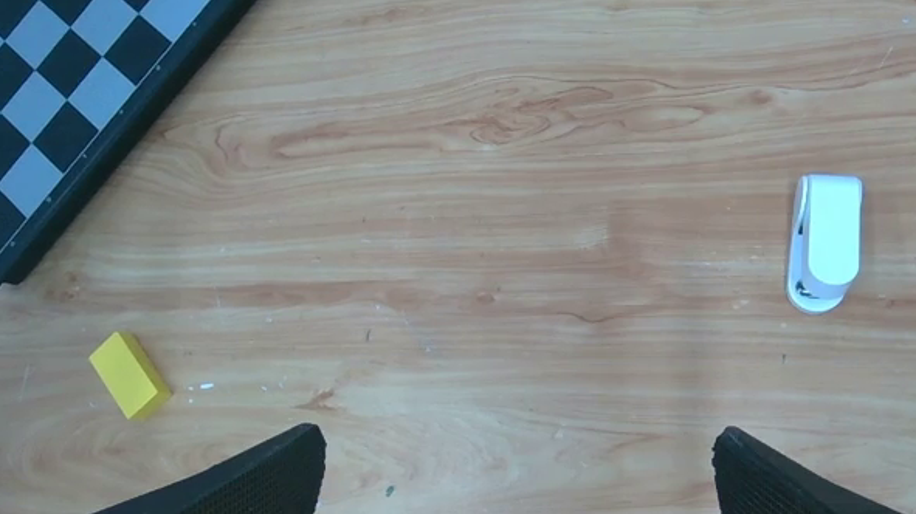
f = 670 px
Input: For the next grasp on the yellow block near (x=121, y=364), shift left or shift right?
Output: Left.
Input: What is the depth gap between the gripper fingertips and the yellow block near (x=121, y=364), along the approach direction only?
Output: 7 inches.
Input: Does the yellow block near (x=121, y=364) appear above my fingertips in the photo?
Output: Yes.
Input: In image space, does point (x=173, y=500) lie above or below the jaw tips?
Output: Below.
